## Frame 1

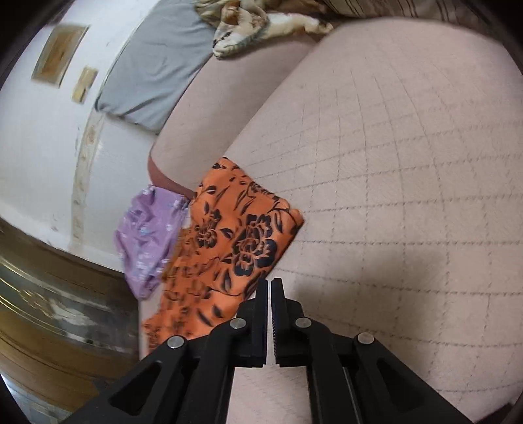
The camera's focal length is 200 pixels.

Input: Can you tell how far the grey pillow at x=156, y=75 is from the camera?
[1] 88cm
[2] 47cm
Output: [2] 47cm
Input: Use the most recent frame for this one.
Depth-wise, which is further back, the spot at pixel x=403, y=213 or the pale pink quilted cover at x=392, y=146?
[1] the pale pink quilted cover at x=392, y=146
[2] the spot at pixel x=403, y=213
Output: [1] the pale pink quilted cover at x=392, y=146
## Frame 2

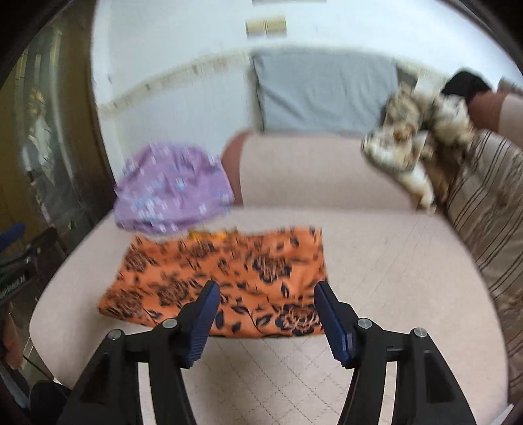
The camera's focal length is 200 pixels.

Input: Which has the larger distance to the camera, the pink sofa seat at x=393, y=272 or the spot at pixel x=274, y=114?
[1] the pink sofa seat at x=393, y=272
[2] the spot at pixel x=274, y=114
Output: [2] the spot at pixel x=274, y=114
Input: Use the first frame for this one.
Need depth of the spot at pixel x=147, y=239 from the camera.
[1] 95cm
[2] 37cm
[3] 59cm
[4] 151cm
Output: [3] 59cm
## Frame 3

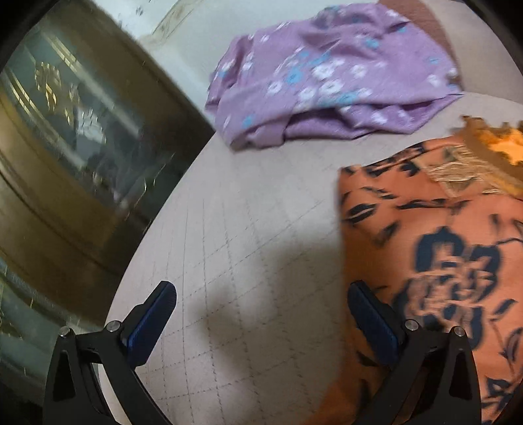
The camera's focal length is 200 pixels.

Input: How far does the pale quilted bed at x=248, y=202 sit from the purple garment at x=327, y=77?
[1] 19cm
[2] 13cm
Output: [1] 19cm
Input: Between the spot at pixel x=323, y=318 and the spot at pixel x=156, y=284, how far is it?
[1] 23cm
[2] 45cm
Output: [1] 23cm
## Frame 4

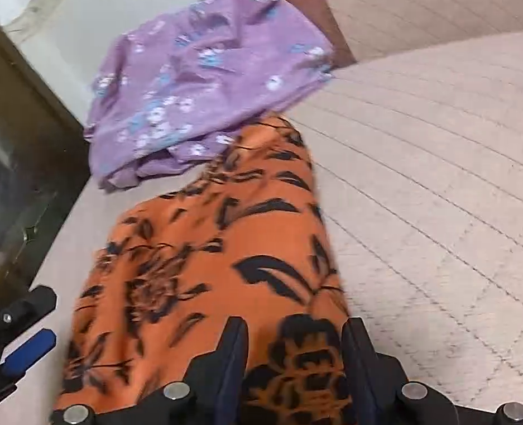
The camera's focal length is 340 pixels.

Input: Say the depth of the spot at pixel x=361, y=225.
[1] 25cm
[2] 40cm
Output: [1] 25cm
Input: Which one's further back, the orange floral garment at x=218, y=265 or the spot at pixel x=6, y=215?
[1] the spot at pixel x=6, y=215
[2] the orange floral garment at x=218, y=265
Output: [1] the spot at pixel x=6, y=215
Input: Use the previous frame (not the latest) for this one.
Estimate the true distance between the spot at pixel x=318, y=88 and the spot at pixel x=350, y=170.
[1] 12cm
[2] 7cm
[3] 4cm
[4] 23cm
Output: [1] 12cm
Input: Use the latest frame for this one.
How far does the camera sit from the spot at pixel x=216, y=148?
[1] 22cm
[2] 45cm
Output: [2] 45cm
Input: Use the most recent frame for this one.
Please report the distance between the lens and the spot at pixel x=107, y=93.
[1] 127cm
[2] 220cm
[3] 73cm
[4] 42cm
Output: [3] 73cm
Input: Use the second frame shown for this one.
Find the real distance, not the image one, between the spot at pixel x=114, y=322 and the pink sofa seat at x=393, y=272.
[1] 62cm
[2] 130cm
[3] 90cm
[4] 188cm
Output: [1] 62cm
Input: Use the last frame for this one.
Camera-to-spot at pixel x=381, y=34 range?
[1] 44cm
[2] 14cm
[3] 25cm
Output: [1] 44cm
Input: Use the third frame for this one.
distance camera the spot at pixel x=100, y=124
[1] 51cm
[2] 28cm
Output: [1] 51cm
